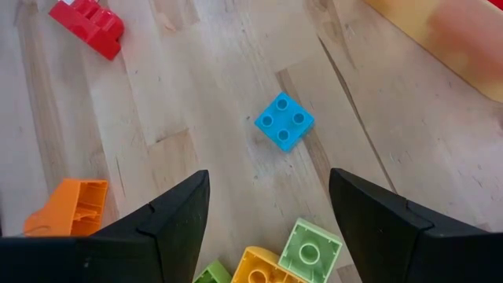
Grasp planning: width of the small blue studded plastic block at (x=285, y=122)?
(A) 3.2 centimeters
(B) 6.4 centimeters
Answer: A
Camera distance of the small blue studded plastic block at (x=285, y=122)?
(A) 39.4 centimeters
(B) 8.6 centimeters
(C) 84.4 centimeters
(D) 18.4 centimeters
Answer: D
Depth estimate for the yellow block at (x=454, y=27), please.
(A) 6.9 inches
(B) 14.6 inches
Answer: A
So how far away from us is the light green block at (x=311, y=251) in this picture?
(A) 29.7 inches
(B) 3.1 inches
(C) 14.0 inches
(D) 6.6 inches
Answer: D
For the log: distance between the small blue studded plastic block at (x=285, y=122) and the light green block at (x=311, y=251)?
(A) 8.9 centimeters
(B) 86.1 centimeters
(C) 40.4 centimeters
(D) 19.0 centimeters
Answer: A
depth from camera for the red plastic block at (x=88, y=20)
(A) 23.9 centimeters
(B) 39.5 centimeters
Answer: A
